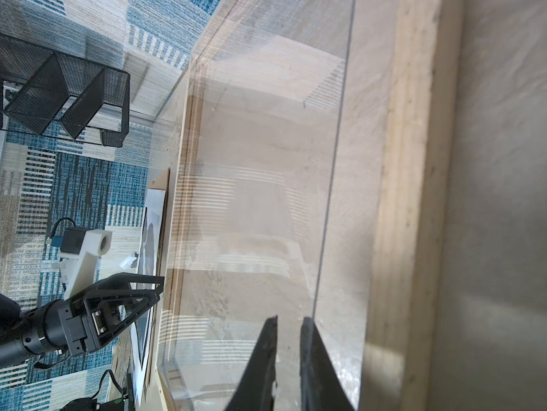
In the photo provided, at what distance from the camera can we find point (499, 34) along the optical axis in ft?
0.22

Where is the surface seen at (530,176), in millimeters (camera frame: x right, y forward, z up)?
(73, 60, 8)

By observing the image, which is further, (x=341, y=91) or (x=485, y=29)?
(x=341, y=91)

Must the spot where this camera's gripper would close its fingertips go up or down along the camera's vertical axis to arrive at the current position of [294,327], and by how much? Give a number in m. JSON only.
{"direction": "down", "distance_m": 0.018}

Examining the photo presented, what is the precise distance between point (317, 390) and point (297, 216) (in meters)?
0.09

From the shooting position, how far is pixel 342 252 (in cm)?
11.2

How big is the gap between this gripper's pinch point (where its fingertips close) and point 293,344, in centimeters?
5.1

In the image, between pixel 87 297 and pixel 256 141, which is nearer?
pixel 256 141

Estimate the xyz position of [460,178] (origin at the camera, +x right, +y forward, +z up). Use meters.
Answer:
(0.064, 0.074, 0.008)

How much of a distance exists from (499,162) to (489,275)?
33 mm

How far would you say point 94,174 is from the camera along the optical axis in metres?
0.83

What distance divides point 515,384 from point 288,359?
0.352ft

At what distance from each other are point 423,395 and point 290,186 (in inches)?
4.38

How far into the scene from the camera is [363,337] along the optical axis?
99 millimetres

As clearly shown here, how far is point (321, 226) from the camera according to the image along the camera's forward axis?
0.12m

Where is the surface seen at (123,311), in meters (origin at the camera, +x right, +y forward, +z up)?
(-0.214, 0.348, -0.141)

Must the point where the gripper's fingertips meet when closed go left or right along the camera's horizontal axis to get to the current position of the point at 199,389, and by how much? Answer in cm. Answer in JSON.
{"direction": "left", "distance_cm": 8.3}

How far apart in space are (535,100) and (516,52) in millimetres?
16

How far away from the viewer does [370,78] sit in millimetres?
106

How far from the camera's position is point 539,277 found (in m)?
0.06

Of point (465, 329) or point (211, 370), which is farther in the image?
point (211, 370)

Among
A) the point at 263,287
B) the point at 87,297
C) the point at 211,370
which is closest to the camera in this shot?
the point at 263,287

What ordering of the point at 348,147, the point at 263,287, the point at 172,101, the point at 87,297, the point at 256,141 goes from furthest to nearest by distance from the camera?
1. the point at 172,101
2. the point at 87,297
3. the point at 256,141
4. the point at 263,287
5. the point at 348,147

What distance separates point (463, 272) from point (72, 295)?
41.8 centimetres

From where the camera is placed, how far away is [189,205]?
33.9 cm

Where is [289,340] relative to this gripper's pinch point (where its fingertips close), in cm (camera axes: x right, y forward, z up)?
(0.4, 4.6, -2.8)

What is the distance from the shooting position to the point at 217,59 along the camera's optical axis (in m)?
0.30
